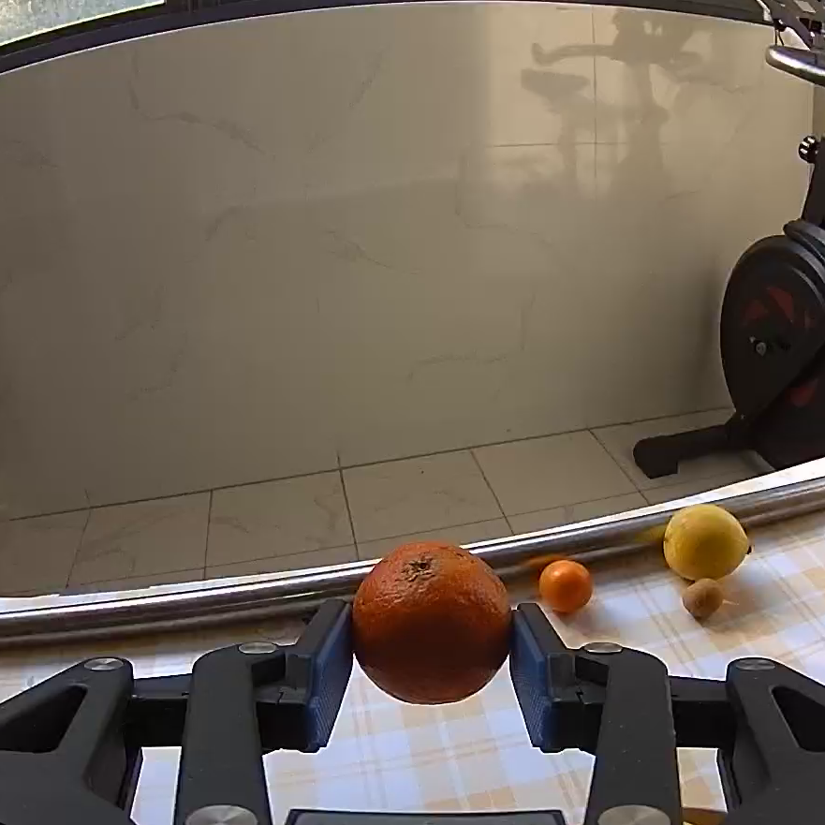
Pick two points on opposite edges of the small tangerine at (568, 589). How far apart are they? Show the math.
True size ≈ 3.8 cm
Edges: (545, 566), (585, 606)
Size in pixels = √((585 − 545)² + (606 − 566)²) = 57 px
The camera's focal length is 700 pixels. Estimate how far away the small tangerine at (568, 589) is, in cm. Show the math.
Distance from the camera = focal length × true size / size in pixels = 700 × 3.8 / 57 = 46.7 cm
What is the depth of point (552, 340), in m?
1.429
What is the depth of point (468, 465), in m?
1.487
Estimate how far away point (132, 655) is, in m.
0.432
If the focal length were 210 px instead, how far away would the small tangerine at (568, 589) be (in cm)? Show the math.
Distance from the camera = focal length × true size / size in pixels = 210 × 3.8 / 57 = 14.0 cm
